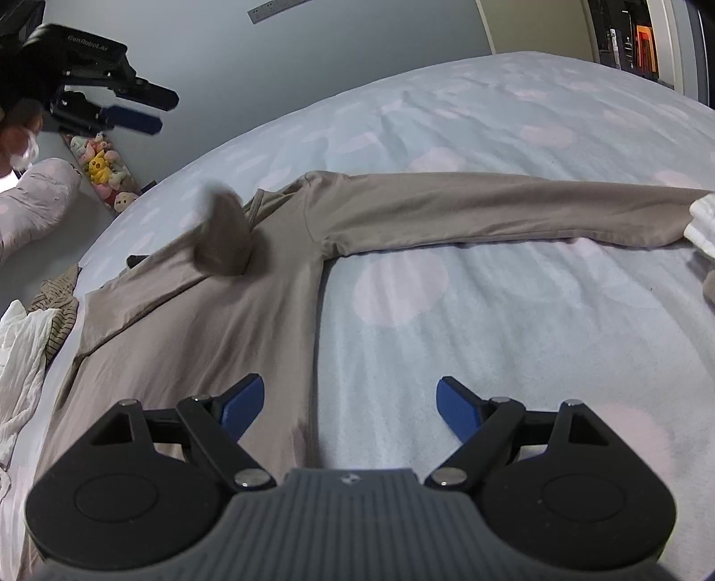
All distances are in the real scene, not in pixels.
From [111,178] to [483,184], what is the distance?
2.166 meters

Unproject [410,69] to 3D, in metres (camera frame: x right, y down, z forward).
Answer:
(0.302, -1.191, 1.390)

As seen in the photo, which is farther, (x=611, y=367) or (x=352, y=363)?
(x=352, y=363)

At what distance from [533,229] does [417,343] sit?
12.0 cm

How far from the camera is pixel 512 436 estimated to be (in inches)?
3.01

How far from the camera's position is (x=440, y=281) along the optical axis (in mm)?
219

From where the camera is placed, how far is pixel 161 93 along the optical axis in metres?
0.162

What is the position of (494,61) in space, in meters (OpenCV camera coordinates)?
(0.415, -0.705, 0.724)

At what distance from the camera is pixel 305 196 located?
1.253 feet

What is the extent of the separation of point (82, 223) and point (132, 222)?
1.282 meters

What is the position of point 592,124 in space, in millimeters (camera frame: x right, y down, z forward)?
(306, -228, 299)

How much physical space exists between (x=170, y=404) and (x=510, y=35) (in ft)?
6.343

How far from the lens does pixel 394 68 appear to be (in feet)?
4.563

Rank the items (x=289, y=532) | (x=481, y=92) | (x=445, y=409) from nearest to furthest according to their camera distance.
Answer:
(x=289, y=532) → (x=445, y=409) → (x=481, y=92)

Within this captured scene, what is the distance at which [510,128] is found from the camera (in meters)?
0.348

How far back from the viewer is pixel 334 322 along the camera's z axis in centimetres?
22.9

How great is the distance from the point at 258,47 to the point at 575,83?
5.129ft

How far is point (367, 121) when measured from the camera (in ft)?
1.828

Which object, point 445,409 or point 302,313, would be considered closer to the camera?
point 445,409

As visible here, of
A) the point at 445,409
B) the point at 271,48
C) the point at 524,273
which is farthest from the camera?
the point at 271,48

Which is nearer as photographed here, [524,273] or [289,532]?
[289,532]

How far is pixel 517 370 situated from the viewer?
0.156 metres

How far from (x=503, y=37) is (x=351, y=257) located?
68.59 inches
